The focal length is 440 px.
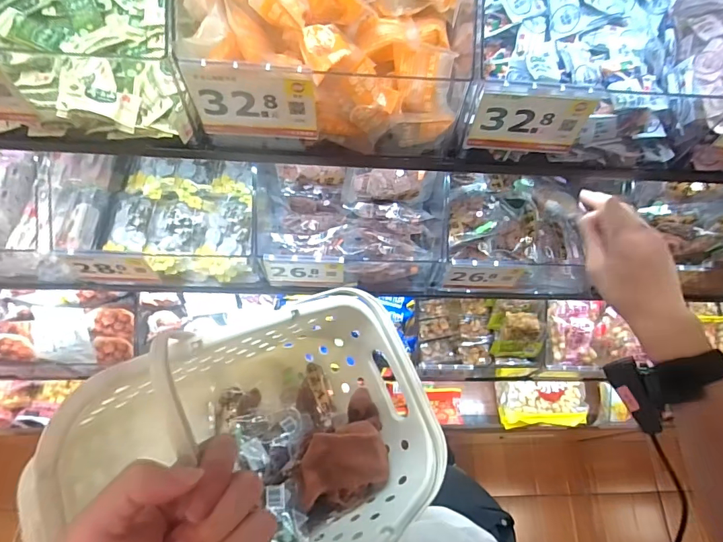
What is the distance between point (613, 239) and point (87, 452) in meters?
0.547

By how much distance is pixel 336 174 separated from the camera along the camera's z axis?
1.811 ft

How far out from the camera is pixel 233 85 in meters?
0.331

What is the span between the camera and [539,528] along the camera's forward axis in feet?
4.564

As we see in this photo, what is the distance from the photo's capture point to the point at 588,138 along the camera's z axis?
1.223 feet

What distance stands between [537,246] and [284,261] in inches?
13.40

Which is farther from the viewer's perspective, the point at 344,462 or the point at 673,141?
the point at 344,462

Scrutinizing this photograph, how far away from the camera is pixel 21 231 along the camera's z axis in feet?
1.905

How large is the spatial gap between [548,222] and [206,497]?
564mm

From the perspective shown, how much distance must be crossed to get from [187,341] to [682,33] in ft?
1.768

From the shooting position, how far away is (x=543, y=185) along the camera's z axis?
2.089 ft

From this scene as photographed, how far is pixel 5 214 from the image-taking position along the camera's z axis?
589 mm

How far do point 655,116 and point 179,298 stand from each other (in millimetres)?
653

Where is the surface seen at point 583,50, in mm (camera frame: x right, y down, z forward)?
(201, -199, 385)

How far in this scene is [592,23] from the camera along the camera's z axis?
0.393 metres

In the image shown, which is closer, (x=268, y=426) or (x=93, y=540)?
(x=93, y=540)

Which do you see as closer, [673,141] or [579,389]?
[673,141]

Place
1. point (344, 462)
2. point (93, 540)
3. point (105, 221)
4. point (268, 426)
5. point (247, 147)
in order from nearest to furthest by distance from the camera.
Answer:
1. point (93, 540)
2. point (247, 147)
3. point (344, 462)
4. point (268, 426)
5. point (105, 221)

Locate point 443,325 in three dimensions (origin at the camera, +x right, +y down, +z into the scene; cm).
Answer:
(14.9, 9.8, 78.6)

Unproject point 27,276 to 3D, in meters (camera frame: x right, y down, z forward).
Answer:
(-0.415, 0.006, 0.578)

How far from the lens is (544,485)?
4.620ft

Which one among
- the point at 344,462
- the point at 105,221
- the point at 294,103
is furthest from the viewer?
the point at 105,221

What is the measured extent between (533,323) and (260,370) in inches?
17.04
